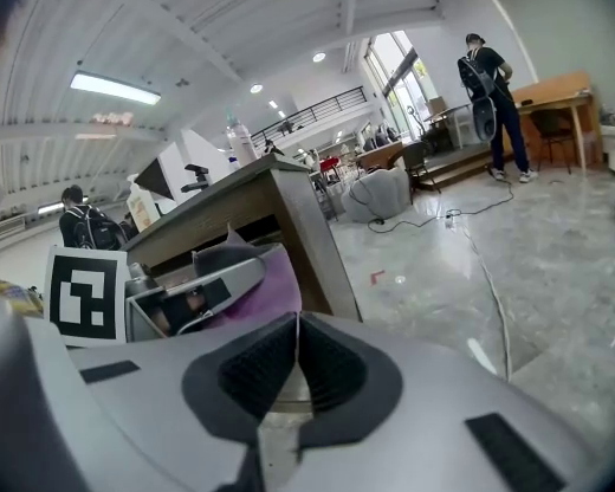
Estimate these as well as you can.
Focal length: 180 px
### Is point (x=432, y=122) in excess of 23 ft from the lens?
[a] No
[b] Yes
[a]

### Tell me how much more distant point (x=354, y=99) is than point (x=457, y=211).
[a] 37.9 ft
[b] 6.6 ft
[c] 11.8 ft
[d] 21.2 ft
[b]

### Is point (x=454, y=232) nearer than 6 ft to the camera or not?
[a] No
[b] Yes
[b]

